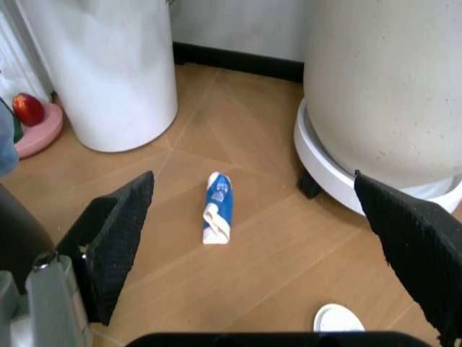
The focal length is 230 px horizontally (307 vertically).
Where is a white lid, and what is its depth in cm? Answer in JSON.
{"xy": [338, 319], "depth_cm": 42.0}
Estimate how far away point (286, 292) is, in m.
0.47
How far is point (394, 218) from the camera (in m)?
0.09
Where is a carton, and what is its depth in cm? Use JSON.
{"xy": [216, 216], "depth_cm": 50.8}
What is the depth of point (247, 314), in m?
0.44
